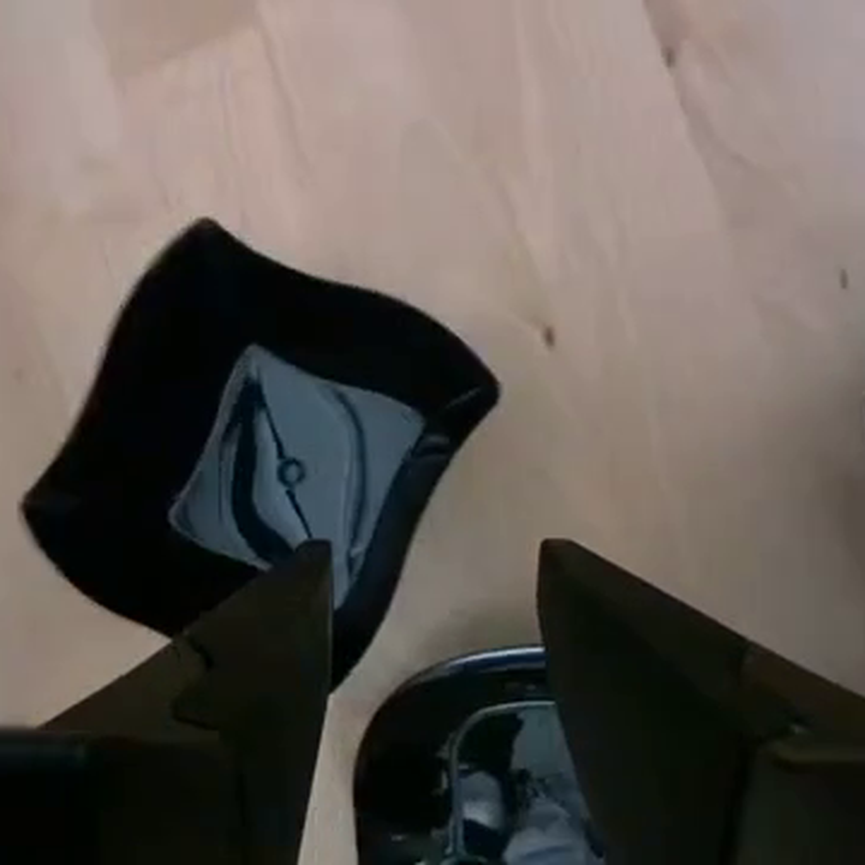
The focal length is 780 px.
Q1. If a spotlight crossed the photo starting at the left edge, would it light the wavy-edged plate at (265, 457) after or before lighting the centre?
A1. Before.

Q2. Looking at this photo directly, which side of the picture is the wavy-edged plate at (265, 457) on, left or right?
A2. Left.

